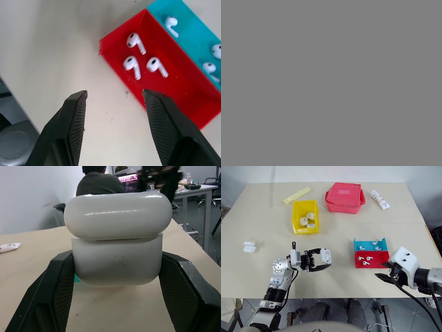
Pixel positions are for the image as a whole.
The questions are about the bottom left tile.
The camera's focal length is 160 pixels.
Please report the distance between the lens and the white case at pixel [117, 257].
8.2 cm
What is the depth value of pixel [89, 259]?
8.3 cm
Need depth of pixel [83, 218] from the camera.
7.4 cm
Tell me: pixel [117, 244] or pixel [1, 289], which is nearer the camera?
pixel [117, 244]
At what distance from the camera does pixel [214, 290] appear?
6.3 cm
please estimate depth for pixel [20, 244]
59.1 cm
